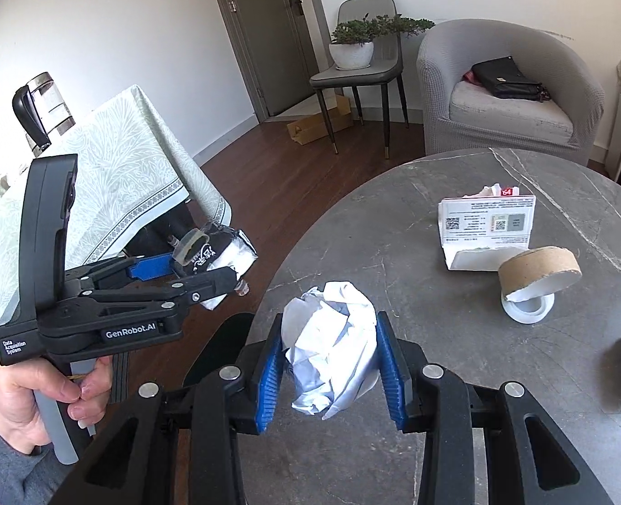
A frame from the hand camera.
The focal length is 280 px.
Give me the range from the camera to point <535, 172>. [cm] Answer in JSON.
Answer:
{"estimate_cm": 22.8}
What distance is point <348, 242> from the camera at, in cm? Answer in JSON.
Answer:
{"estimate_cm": 23.3}
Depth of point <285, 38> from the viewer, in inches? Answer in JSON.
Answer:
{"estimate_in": 78.0}
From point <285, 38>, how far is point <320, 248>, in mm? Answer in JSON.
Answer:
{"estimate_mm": 2612}
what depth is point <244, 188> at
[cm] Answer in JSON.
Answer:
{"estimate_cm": 144.4}
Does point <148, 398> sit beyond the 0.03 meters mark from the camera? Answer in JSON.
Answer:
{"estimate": true}
